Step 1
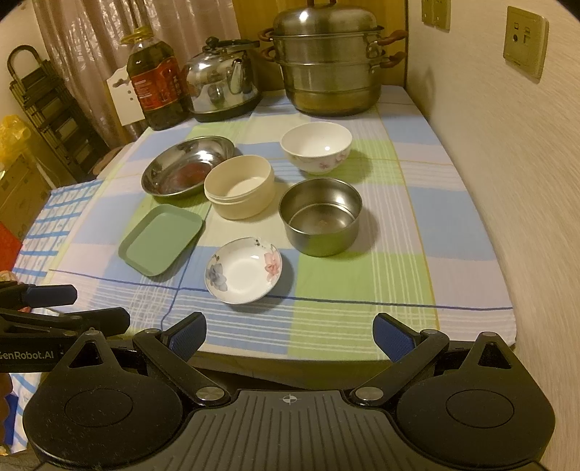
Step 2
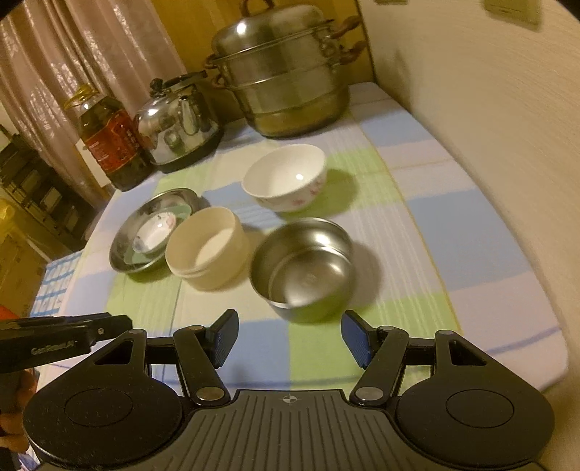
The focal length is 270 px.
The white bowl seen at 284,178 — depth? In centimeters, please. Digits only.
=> 41.5
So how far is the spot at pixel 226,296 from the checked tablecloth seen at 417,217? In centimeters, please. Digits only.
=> 26.9
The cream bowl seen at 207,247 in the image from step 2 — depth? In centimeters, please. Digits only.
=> 41.7
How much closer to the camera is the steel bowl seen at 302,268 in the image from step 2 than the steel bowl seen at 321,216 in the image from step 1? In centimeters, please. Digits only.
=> 7.8
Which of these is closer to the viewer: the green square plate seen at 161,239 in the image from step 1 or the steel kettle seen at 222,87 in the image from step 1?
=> green square plate
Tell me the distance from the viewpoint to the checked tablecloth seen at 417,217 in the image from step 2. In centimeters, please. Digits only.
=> 32.3
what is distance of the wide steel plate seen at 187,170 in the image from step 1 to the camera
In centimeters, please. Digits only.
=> 55.1
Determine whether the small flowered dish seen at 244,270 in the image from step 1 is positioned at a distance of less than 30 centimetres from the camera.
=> no
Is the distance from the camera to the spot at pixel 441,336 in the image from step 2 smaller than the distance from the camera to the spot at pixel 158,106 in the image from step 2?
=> yes
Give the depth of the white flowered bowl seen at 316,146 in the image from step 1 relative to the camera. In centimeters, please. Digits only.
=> 48.2
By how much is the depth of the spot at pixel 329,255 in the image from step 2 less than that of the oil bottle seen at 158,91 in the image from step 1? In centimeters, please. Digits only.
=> 31.0
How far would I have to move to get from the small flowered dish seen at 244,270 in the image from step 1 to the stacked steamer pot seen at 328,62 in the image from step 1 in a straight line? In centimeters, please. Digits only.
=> 48.0
